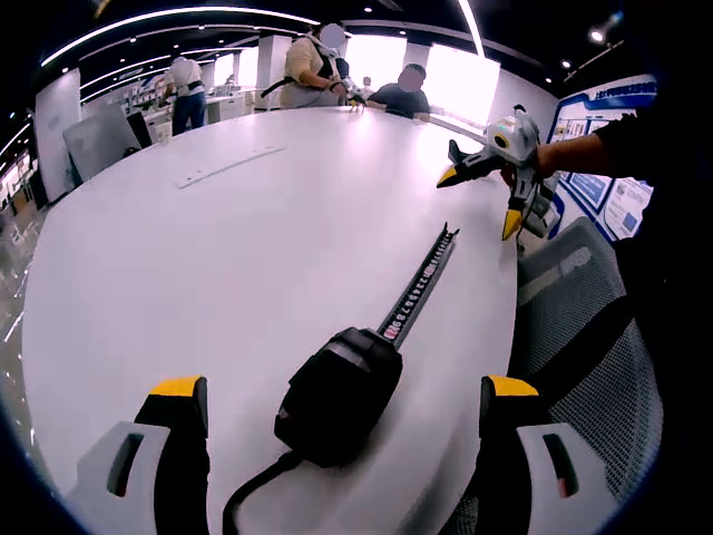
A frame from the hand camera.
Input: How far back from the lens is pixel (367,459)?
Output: 0.135 m.
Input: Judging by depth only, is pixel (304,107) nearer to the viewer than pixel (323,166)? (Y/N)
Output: N.
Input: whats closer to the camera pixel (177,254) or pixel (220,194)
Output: Pixel (177,254).
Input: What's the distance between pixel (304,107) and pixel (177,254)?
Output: 1.444 m.
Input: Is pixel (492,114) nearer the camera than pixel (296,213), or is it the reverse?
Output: Pixel (296,213).
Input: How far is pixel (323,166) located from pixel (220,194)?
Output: 0.234 m.
